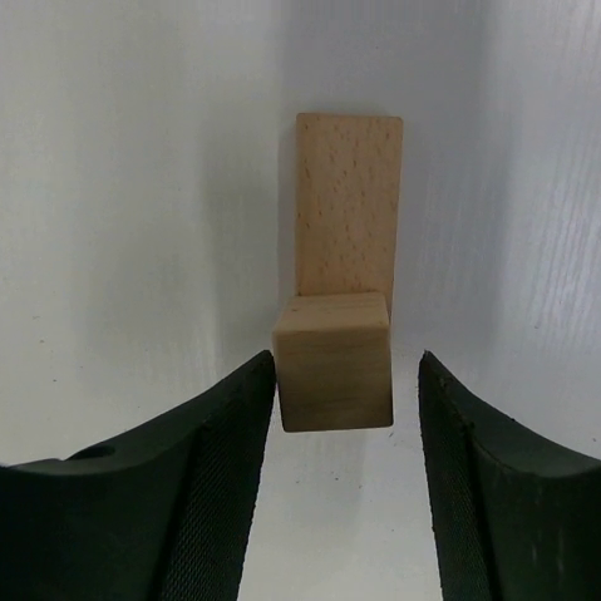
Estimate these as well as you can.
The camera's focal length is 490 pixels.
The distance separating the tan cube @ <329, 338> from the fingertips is 28 millimeters.
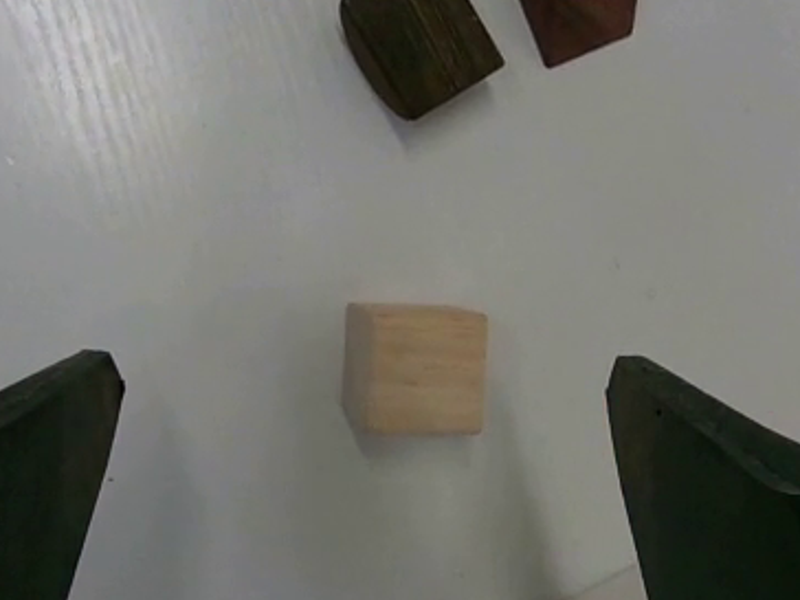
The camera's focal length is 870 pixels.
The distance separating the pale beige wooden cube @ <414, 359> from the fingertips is 59 millimeters.
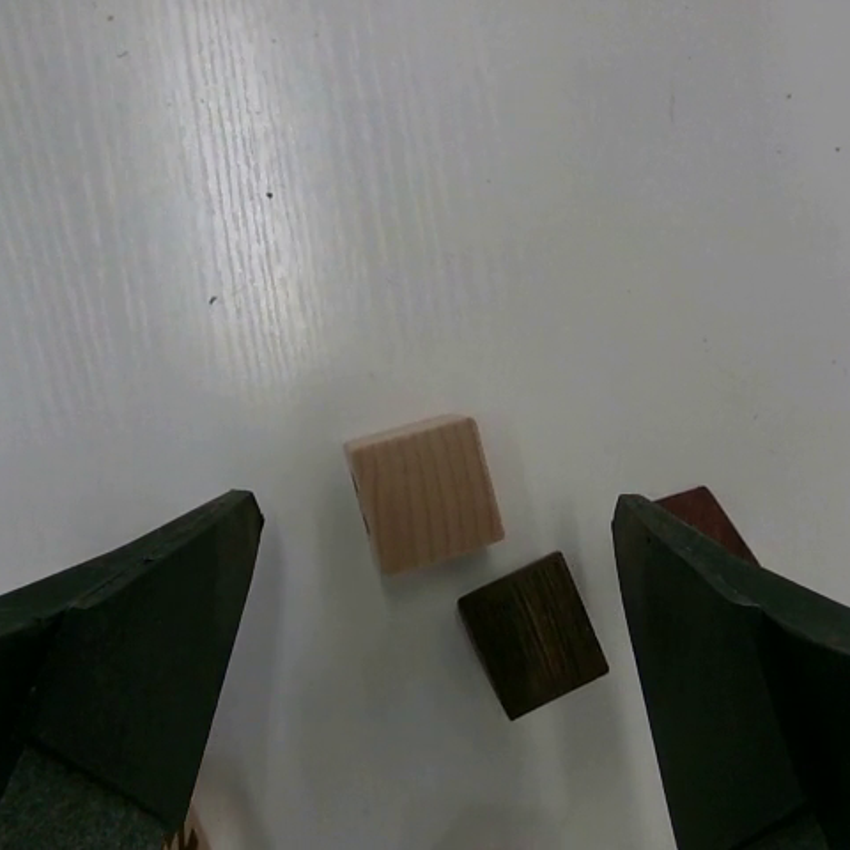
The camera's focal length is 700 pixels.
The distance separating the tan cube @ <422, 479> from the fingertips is 12 millimeters.
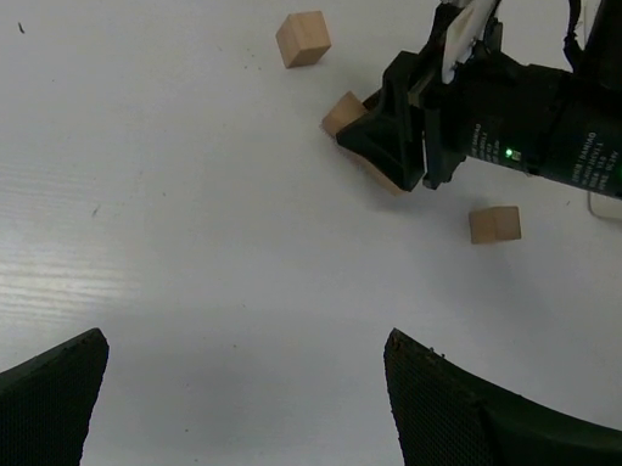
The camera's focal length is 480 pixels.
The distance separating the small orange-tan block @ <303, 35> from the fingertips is 303 millimeters.
